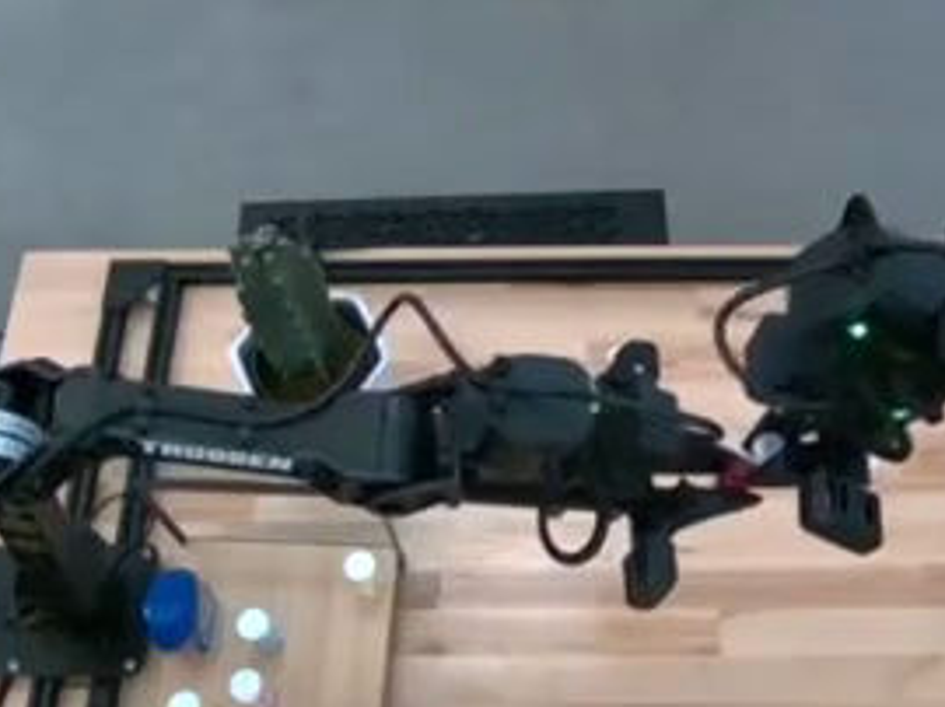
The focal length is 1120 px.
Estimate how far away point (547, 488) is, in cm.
73.2
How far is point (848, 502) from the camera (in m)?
0.651
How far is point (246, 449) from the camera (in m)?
0.678
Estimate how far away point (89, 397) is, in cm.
65.5
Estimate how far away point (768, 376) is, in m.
0.645
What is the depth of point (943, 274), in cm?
57.8
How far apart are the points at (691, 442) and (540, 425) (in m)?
0.160
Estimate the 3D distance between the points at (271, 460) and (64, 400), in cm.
12.3
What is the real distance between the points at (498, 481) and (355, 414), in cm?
10.1
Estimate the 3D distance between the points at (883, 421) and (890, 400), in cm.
1.8
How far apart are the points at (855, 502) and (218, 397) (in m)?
0.390
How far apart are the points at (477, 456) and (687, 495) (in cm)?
14.5
